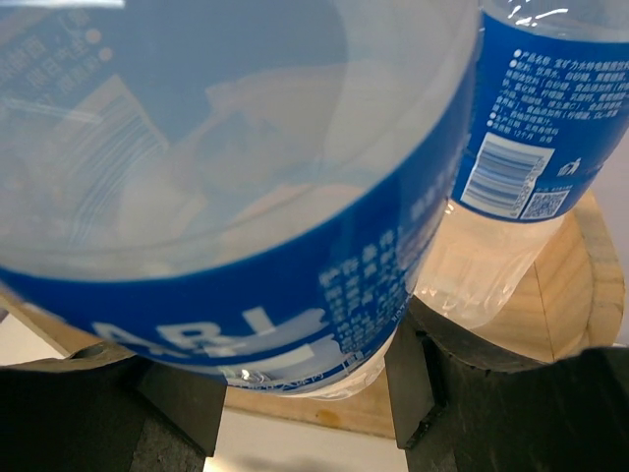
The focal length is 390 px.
**Question:** Order the spot at pixel (x=449, y=306) and the spot at pixel (x=604, y=211) by distance to the camera: which is closest?
**Answer:** The spot at pixel (x=449, y=306).

**Question:** Given the spot at pixel (x=591, y=196) and the spot at pixel (x=457, y=190), return the one closer to the camera.
**Answer:** The spot at pixel (x=457, y=190).

**Question:** Tell me how far it is between the spot at pixel (x=513, y=344) and the spot at pixel (x=518, y=334).
**Answer:** 0.3 inches.

**Question:** I'd like to know which is nearer the camera: the spot at pixel (x=525, y=221) or the spot at pixel (x=518, y=334).
**Answer:** The spot at pixel (x=525, y=221).

**Question:** Camera distance of the spot at pixel (x=513, y=344)?
**Answer:** 8.6 inches.

**Question:** What distance is there between the spot at pixel (x=604, y=211) and the spot at pixel (x=525, y=221)?
**Answer:** 17.1 inches.

